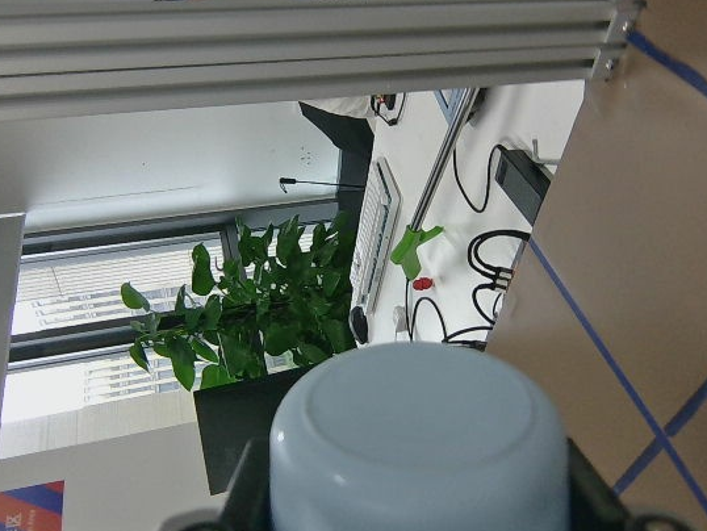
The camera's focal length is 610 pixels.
Operator: Where along the depth axis is point [372, 263], counting from the camera? No need to be exact. Reply in plain English.
Robot: Estimated at 1416 millimeters.
Operator: Between point [259, 479] and point [615, 210], how far is it? No need to be exact. Reply in plain English.
Robot: The distance is about 460 millimeters.
Operator: Depth to point [584, 346], please. No need to be exact. Reply in plain English.
Robot: The camera is 588 millimeters from point [584, 346].
Operator: Find the depth of point [615, 210]. No need to be exact. Reply in plain English.
Robot: Depth: 514 millimeters.
Operator: distance from camera to point [114, 467]? No need to be exact. Reply in plain English.
Robot: Somewhere near 2579 millimeters.
Operator: Given point [259, 479] and point [486, 41], return the one farther from the camera. Reply in plain English.
Robot: Point [486, 41] lies farther out.
Operator: distance camera point [517, 21]
No need to be exact. Reply in plain English.
Robot: Somewhere near 423 millimeters.
Operator: Estimate, in the real 3D scene, the distance from point [517, 21] to point [372, 263]. No need to be exact. Reply in plain English.
Robot: They're about 1009 millimeters apart.
